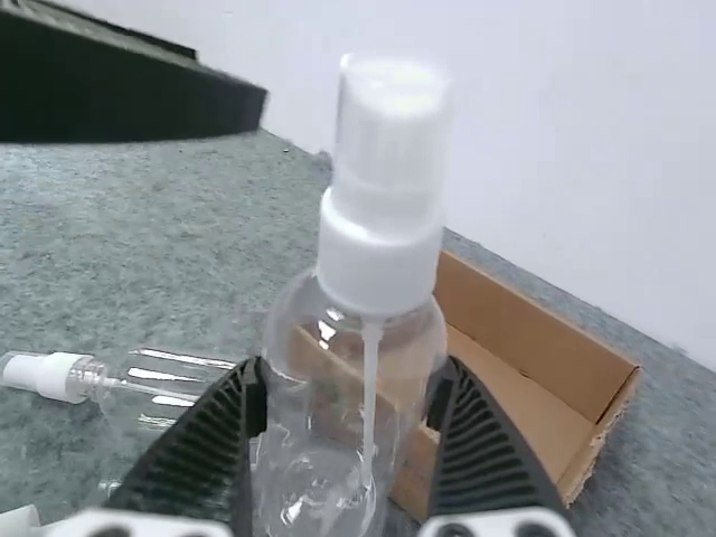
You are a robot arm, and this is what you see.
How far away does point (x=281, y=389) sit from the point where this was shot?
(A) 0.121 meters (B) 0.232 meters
(A) 0.121 meters
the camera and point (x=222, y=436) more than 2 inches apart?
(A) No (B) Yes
(B) Yes
